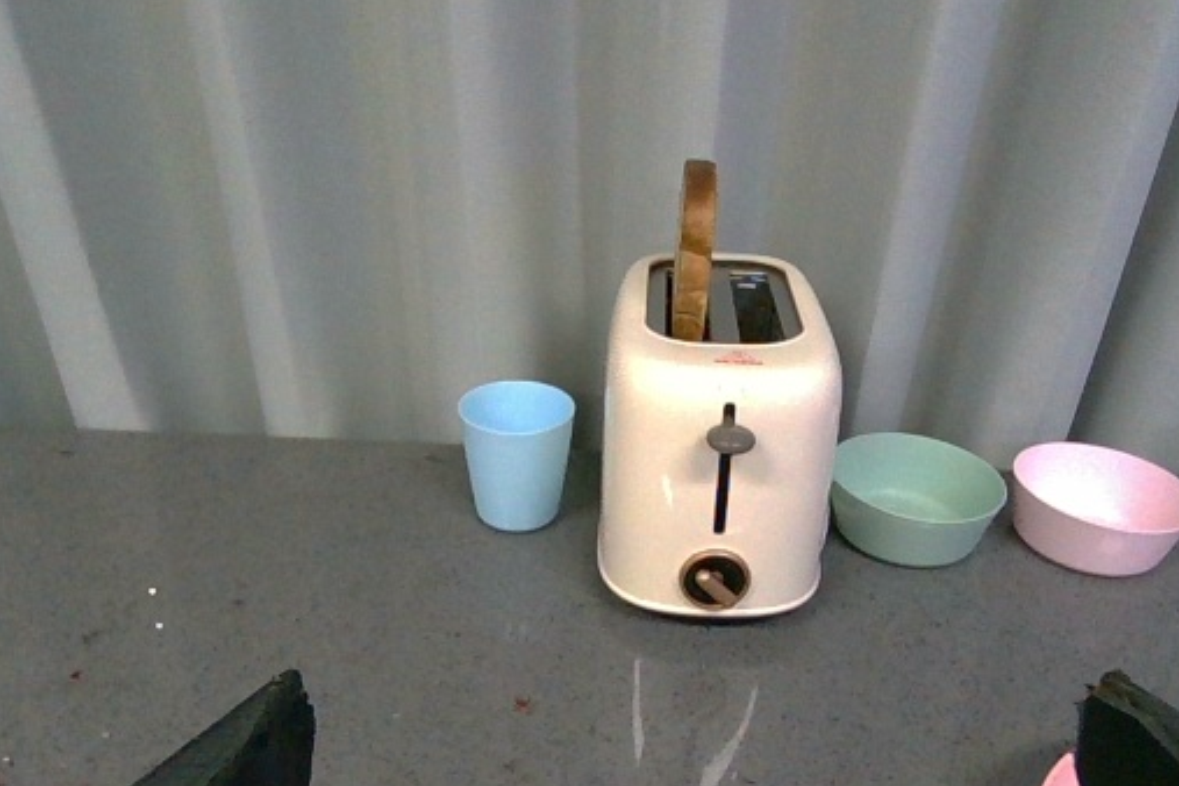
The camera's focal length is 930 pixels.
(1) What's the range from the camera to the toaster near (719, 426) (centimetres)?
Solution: Depth: 47.0 centimetres.
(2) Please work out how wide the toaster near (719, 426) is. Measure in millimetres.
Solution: About 127 millimetres across.
